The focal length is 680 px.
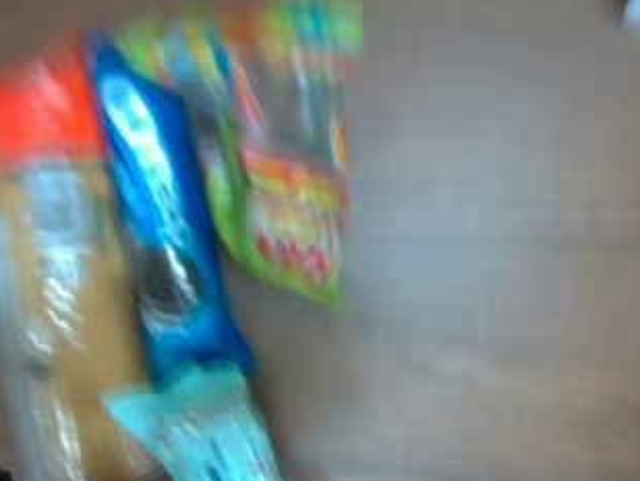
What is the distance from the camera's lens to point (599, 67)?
418 millimetres

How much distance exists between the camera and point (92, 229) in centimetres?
36.6

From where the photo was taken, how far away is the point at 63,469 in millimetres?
348

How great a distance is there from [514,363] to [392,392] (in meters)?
0.078

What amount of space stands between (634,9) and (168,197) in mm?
300

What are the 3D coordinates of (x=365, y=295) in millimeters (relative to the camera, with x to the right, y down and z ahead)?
(28, 34, 408)

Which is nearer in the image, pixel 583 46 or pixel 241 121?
pixel 241 121

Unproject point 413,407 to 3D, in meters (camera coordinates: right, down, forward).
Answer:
(0.058, 0.102, 0.406)

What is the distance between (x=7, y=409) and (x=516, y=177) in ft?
1.097

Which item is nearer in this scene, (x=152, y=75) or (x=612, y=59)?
(x=152, y=75)

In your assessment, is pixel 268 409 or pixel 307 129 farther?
pixel 268 409

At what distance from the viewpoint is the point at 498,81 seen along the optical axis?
416mm

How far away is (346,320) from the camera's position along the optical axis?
0.407 m

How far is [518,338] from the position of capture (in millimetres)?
409

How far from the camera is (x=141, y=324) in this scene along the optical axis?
38.1cm

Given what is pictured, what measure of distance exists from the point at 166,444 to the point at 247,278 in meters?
0.106

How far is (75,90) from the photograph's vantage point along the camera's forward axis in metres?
0.368

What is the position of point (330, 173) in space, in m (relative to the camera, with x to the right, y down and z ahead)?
(0.007, -0.037, 0.373)

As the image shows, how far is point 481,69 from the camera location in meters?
0.416

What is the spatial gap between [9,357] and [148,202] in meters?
0.110

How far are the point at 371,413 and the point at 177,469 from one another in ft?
0.391
